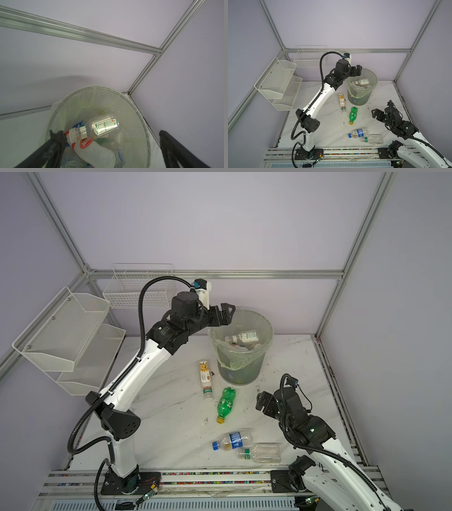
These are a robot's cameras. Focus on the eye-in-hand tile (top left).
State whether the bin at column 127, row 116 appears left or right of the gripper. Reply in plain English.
Relative to the gripper, the bin at column 127, row 116 is on the right.

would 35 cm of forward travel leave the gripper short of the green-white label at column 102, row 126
No.

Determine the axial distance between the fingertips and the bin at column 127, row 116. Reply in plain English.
To be level with the bin at column 127, row 116, the gripper must still advance 19.1 cm.

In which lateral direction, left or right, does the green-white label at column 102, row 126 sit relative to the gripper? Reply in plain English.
Relative to the gripper, the green-white label at column 102, row 126 is on the left.

